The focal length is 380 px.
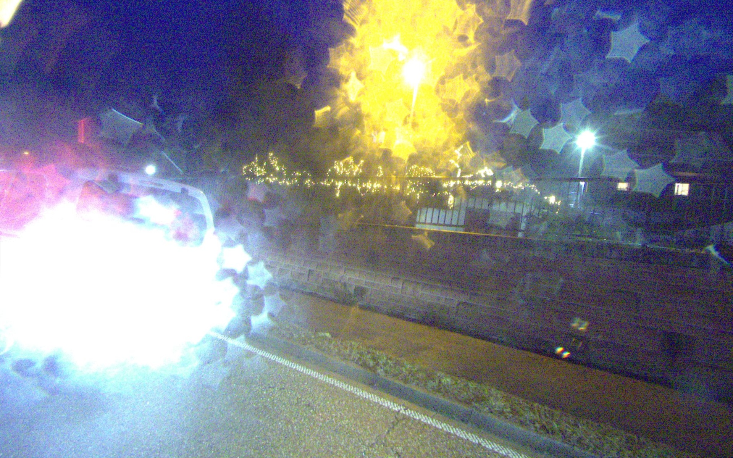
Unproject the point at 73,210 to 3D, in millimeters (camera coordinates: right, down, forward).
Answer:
(-2554, -237, 3259)

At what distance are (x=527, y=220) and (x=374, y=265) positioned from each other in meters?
14.2

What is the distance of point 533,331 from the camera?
19.8ft

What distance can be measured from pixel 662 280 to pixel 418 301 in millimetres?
3714

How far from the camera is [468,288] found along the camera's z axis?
6.65 metres

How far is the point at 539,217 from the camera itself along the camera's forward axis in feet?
62.8

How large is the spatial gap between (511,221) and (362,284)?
47.0ft

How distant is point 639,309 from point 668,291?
1.42 feet

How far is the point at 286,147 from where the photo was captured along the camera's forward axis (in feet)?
70.7

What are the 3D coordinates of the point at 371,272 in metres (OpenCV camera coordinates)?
(0.07, 0.65, 7.75)

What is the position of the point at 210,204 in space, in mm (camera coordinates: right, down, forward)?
(-1841, -396, 4413)

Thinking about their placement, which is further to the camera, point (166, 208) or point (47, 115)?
point (166, 208)

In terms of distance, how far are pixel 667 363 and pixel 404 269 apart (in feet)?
13.7

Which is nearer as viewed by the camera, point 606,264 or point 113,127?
point 113,127

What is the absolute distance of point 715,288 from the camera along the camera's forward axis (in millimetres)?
4963

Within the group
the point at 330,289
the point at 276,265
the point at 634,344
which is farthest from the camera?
the point at 276,265

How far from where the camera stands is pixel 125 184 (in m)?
3.63

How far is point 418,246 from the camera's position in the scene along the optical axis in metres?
7.26

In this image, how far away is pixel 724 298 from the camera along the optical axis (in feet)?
16.1

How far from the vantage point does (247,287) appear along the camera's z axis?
8.68m

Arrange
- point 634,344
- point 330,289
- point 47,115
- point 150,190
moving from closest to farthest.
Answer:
1. point 47,115
2. point 150,190
3. point 634,344
4. point 330,289

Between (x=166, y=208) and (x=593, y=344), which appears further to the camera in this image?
(x=593, y=344)

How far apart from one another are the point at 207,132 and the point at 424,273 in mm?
36664
